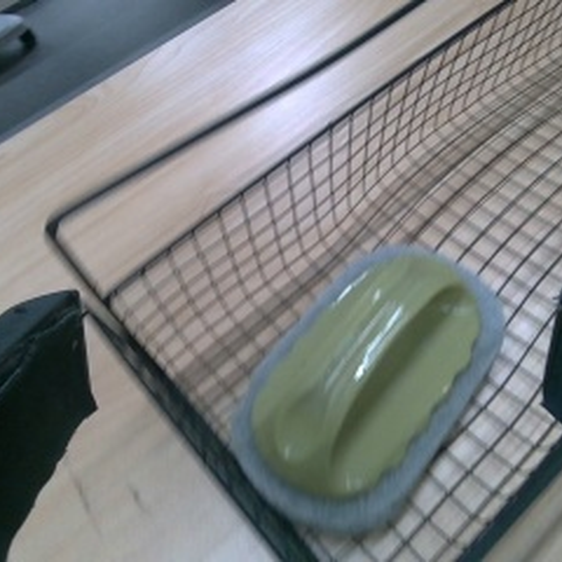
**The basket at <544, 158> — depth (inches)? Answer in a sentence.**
In this image, the depth of the basket at <544, 158> is roughly 11.5 in.

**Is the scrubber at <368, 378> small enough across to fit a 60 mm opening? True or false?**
False.

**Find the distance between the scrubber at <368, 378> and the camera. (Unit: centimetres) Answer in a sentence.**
Relative to the camera, the scrubber at <368, 378> sits at a depth of 19.2 cm.

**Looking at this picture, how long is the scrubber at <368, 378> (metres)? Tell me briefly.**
End to end, the scrubber at <368, 378> spans about 0.128 m.

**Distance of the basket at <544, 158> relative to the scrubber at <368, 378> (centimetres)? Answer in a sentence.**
The direct distance between the scrubber at <368, 378> and the basket at <544, 158> works out to 19.2 cm.

